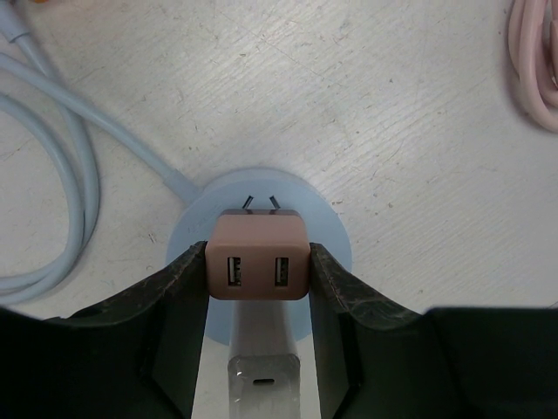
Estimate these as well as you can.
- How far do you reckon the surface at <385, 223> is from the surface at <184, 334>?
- 150 mm
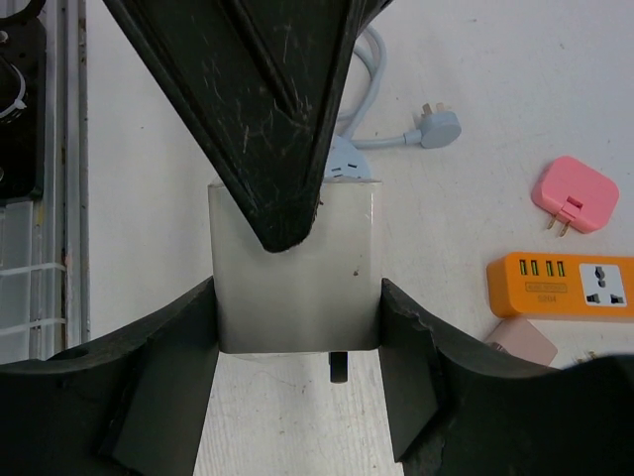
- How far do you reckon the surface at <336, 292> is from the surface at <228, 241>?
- 37 mm
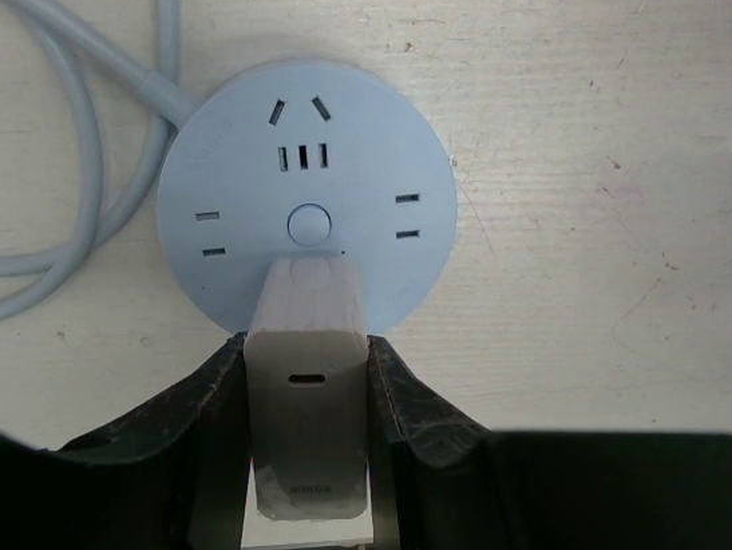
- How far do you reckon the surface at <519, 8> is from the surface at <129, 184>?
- 150 mm
